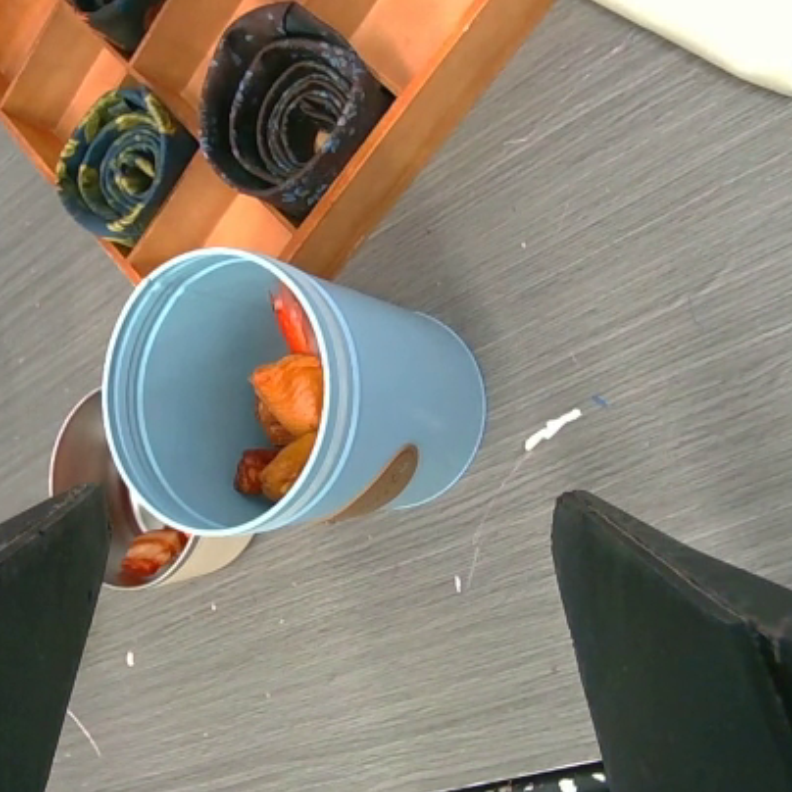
How far laterally do the gripper fingers have to travel to be aligned with the cream cloth @ (787, 10)? -> Looks like 185 mm right.
In which direction and by how much should the end effector translate sideways to align with the light-blue cylinder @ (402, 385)? -> 27 mm right, roughly.
How far from the camera would you say the light-blue cylinder is? -> The depth is 299 mm.
Is the cream cloth @ (787, 10) beyond where the jaws end up after a 100 mm advance along their pointing direction? -> Yes.
